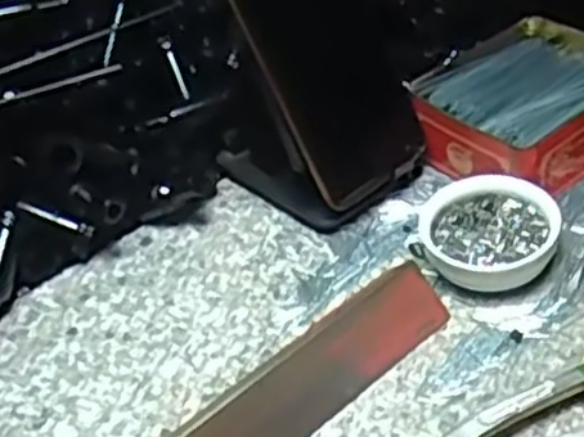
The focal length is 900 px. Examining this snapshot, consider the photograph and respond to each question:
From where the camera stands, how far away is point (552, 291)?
1.496 feet

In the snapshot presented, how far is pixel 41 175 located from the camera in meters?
0.547

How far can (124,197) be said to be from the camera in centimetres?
56.1

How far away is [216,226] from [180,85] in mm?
99

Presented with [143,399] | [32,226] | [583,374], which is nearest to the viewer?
[583,374]

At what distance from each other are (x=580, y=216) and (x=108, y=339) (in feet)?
0.870

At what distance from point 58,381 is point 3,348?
0.044m

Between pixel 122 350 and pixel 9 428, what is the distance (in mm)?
63

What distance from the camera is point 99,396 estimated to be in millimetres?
459

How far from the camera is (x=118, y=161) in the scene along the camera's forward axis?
56.2 centimetres

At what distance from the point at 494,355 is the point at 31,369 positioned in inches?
9.18

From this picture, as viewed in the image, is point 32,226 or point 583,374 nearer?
point 583,374

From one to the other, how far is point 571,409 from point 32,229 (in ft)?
1.026

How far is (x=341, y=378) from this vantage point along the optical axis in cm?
43.0

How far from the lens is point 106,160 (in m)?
0.560

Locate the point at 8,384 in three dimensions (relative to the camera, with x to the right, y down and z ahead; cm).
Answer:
(-13.8, 8.3, 47.6)

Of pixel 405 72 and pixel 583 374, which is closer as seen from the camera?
pixel 583 374

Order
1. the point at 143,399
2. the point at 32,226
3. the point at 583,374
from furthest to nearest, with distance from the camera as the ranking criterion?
the point at 32,226 → the point at 143,399 → the point at 583,374

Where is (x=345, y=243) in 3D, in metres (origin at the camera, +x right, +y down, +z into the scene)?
(0.031, 0.014, 0.515)

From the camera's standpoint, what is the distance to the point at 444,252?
47.6cm

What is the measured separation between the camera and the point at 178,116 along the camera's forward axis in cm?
56.1

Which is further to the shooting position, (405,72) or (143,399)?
(405,72)

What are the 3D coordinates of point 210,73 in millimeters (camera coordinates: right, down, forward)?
(-50, -91, 587)
